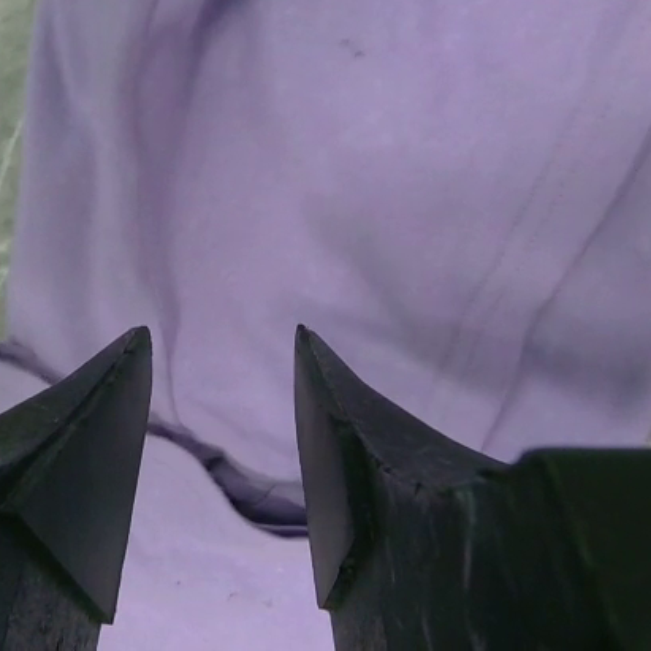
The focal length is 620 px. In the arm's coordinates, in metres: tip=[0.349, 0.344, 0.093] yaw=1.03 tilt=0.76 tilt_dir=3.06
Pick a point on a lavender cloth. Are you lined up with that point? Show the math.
Lavender cloth: at (417, 124)
Spot straight below the gripper: (313, 278)
Error right in the picture ≈ 0.033 m
Error up in the picture ≈ 0.052 m
Picture right, in the arm's axes = (cos(yaw), sin(yaw)) = (cos(1.03), sin(1.03)) = (0.515, 0.857)
Picture up, in the arm's axes = (-sin(yaw), cos(yaw)) = (-0.857, 0.515)
Move = error right × picture right + error up × picture up = 0.033 × (0.515, 0.857) + 0.052 × (-0.857, 0.515) = (-0.028, 0.055) m
Target = tip + move = (0.349, 0.344) + (-0.028, 0.055) = (0.321, 0.399) m
Length of the move = √((-0.028)² + 0.055²) = 0.062 m
Lined up (within 0.02 m)? 0.062 ≥ 0.02, so no
